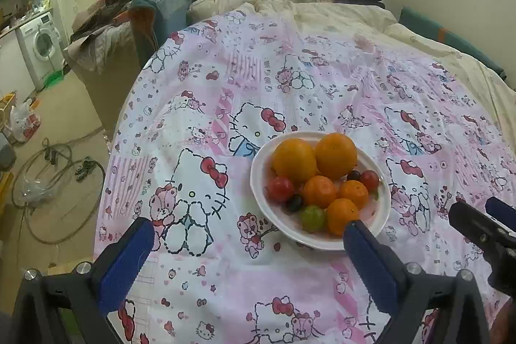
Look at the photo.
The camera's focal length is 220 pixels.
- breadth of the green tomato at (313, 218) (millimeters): 30
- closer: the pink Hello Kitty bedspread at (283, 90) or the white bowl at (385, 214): white bowl
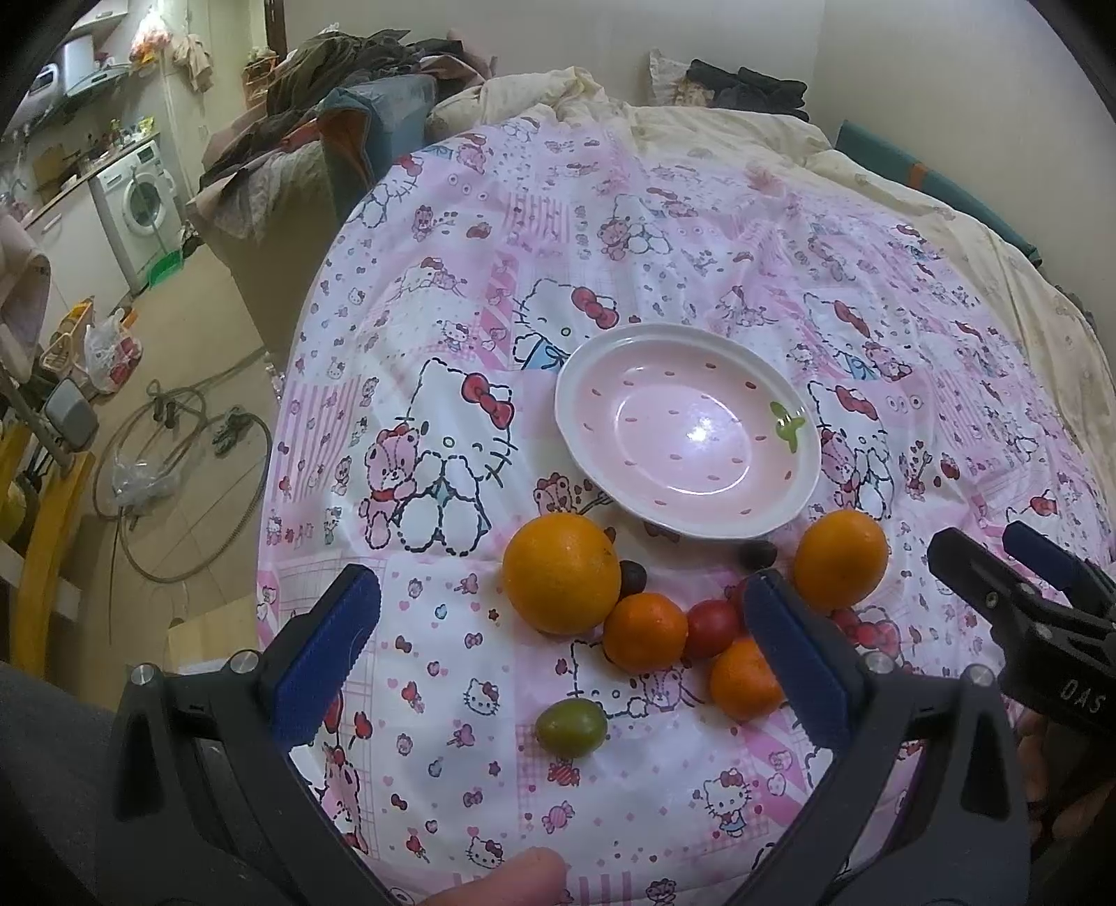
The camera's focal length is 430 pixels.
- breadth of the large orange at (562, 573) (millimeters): 58
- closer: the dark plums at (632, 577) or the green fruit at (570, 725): green fruit
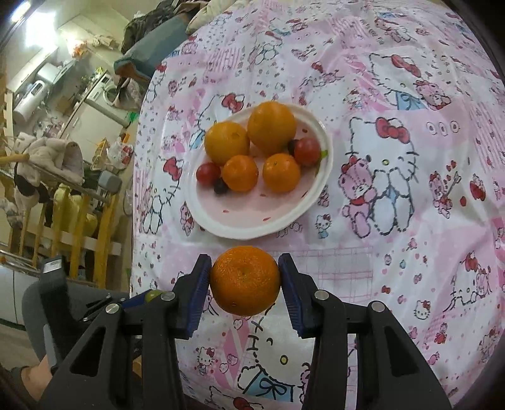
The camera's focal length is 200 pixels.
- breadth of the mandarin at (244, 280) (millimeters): 42
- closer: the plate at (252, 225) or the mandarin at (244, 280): mandarin
